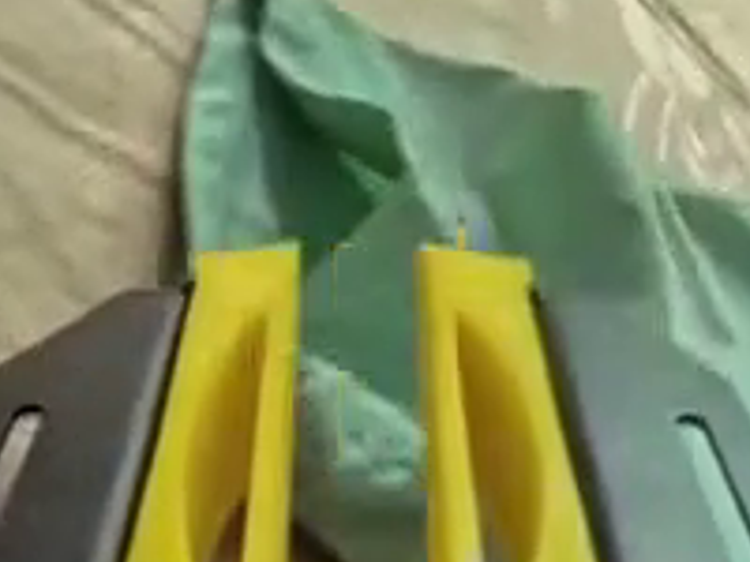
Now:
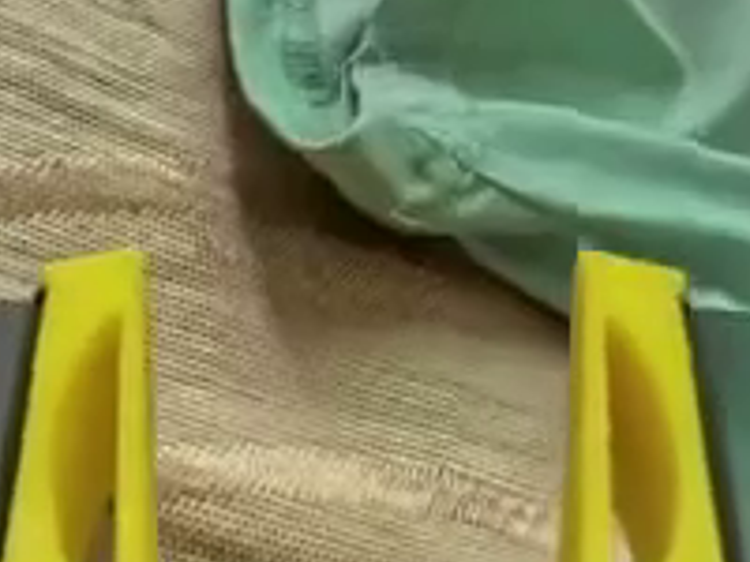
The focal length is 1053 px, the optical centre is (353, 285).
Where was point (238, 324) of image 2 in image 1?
out of view
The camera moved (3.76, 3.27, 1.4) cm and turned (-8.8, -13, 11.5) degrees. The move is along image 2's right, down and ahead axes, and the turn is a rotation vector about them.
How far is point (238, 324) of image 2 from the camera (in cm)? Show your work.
In image 1: out of view, so can't triangulate
Estimated depth ≈ 20.4 cm
